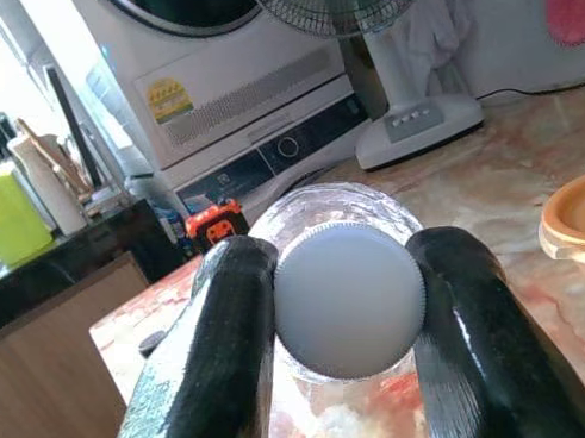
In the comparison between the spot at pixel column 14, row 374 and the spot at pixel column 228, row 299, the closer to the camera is the spot at pixel column 228, row 299.
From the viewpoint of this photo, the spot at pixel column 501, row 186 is 0.57 meters away.
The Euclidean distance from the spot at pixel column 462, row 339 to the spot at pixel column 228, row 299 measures 0.04 meters.
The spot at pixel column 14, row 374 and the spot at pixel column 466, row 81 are 1.16 meters apart.
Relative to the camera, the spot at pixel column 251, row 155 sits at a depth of 1.09 meters.
